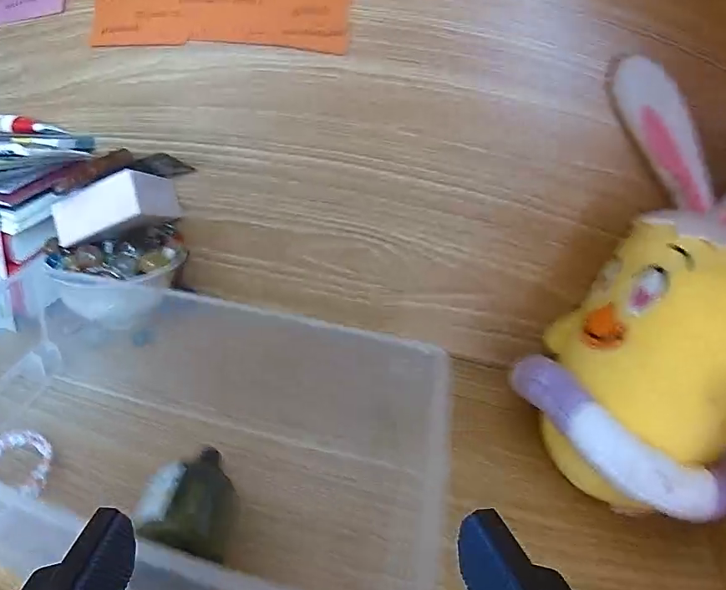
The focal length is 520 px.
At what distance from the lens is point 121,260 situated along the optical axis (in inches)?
13.10

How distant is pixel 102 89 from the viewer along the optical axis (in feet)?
1.193

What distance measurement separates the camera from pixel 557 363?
272 mm

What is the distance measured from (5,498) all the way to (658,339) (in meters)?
0.289

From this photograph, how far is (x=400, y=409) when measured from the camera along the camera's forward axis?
0.907 ft

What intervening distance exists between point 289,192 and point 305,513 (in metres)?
0.233

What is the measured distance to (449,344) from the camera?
405 mm

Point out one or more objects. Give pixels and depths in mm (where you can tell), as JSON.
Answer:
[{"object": "dark green bottle", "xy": [195, 501], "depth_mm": 188}, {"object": "beaded bracelet", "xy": [12, 468]}, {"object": "yellow plush chick", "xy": [672, 384], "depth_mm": 219}]

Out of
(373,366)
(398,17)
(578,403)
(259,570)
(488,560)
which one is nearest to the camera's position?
(488,560)

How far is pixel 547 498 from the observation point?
0.279 metres

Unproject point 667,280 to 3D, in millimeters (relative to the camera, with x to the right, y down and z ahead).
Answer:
(159, -14, 236)

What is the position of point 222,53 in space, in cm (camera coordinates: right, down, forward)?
(-9.6, -18.3, 34.2)

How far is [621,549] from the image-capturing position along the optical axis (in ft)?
0.816

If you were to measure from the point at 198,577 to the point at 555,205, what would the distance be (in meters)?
0.324

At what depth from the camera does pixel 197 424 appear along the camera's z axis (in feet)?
0.934

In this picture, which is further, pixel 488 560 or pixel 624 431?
pixel 624 431

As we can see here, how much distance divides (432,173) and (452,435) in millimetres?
179

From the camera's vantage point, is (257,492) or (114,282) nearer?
(257,492)
